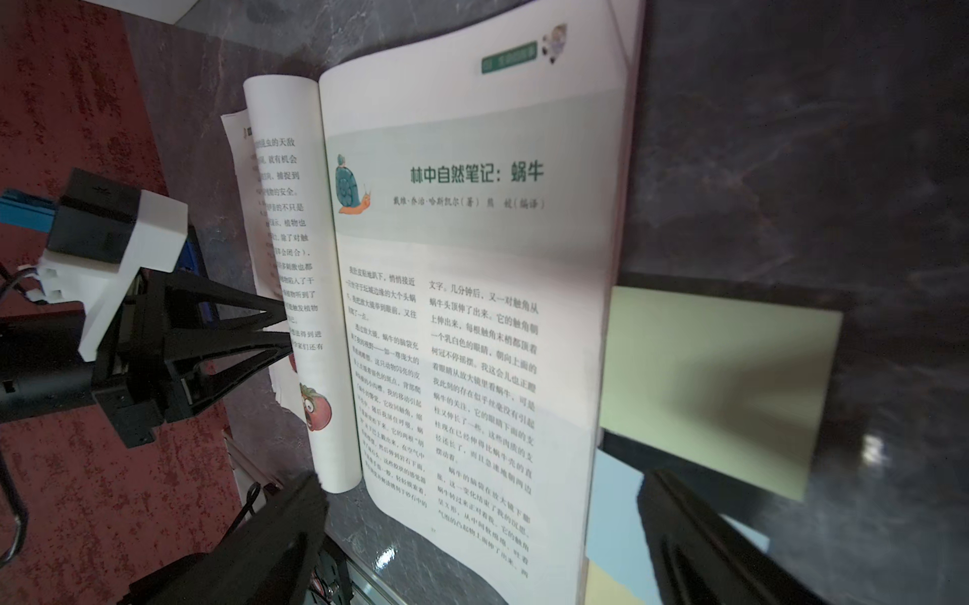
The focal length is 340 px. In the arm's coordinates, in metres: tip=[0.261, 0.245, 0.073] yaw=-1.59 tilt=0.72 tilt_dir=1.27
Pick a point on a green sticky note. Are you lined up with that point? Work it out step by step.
Green sticky note: pixel (718, 368)
Where the gripper would land if lowered straight down: (572, 400)
Error right in the image ≈ 0.045 m
Error up in the image ≈ 0.025 m
Image right, in the arm's axes = (cos(yaw), sin(yaw)) = (cos(-1.59), sin(-1.59)) = (-0.019, -1.000)
Image up, in the arm's axes = (-sin(yaw), cos(yaw)) = (1.000, -0.019)
Move = error right * image right + error up * image up = 0.045 * (-0.019, -1.000) + 0.025 * (1.000, -0.019) = (0.024, -0.045) m
New position = tip + move = (0.261, 0.245) + (0.024, -0.045) = (0.285, 0.200) m
Distance to move = sqrt(0.024^2 + (-0.045)^2) = 0.051 m
Lined up (within 0.02 m)? 0.051 >= 0.02, so no
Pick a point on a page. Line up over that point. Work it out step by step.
Page: pixel (280, 97)
Where the gripper would land if lowered straight down: (572, 400)
Error right in the image ≈ -0.171 m
Error up in the image ≈ 0.123 m
Image right, in the arm's axes = (cos(yaw), sin(yaw)) = (cos(-1.59), sin(-1.59)) = (-0.019, -1.000)
Image up, in the arm's axes = (-sin(yaw), cos(yaw)) = (1.000, -0.019)
Move = error right * image right + error up * image up = -0.171 * (-0.019, -1.000) + 0.123 * (1.000, -0.019) = (0.126, 0.169) m
New position = tip + move = (0.261, 0.245) + (0.126, 0.169) = (0.387, 0.414) m
Distance to move = sqrt(0.126^2 + 0.169^2) = 0.211 m
Lined up to begin with (within 0.02 m)? 0.211 >= 0.02, so no
